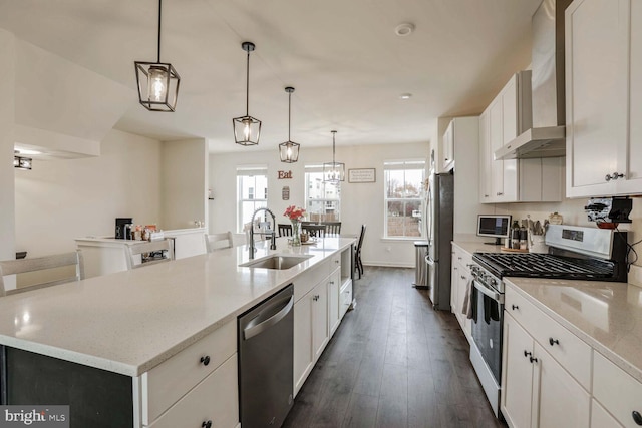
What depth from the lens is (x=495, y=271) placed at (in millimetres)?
1843

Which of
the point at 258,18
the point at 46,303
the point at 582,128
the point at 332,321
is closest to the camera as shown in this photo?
the point at 46,303

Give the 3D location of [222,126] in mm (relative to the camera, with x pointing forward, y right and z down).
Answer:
(5172, -1745, -1542)

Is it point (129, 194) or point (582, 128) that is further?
point (129, 194)

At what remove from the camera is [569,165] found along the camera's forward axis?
169 cm

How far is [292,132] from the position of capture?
5.56 meters

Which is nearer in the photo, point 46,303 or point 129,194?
point 46,303

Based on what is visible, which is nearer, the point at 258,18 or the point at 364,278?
the point at 258,18

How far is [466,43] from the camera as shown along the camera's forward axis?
2541 mm

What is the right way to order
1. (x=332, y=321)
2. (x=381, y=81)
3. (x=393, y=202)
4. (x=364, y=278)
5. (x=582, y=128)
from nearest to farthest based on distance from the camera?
1. (x=582, y=128)
2. (x=332, y=321)
3. (x=381, y=81)
4. (x=364, y=278)
5. (x=393, y=202)

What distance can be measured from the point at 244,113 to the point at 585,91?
13.1ft

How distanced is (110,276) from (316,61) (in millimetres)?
2483

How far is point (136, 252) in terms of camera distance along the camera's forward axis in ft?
6.52

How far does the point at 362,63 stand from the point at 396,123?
2.23 m

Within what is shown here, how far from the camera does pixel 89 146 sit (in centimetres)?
362

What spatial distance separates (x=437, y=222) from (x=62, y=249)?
220 inches

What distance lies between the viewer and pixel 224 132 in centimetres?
559

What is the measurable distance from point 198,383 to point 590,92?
2.21 metres

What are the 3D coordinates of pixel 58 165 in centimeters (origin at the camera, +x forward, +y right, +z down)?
(450, -403, -74)

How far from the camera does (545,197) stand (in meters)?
2.40

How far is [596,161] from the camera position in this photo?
1463 millimetres

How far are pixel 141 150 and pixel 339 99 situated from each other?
14.3ft

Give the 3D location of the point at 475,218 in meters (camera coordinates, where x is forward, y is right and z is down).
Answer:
(3.57, 1.89, 0.05)
